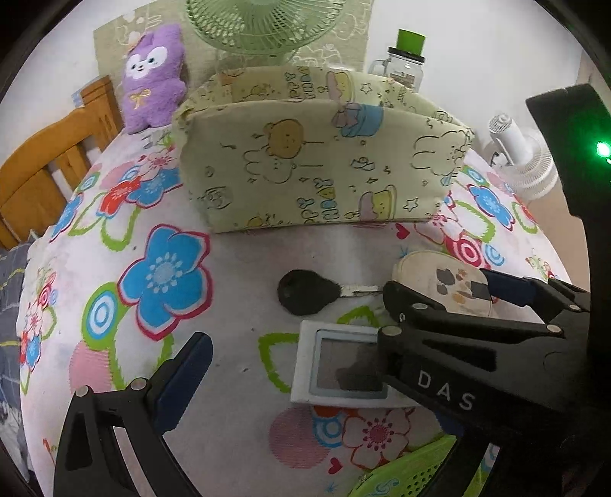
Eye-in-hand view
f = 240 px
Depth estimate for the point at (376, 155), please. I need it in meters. 0.126 meters
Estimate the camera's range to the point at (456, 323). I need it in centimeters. 7.4 centimeters
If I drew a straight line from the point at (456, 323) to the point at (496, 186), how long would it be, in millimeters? 345 millimeters
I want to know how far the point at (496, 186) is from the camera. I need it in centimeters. 26.8 centimeters
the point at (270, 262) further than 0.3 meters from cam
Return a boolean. false
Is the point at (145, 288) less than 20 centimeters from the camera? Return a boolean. true
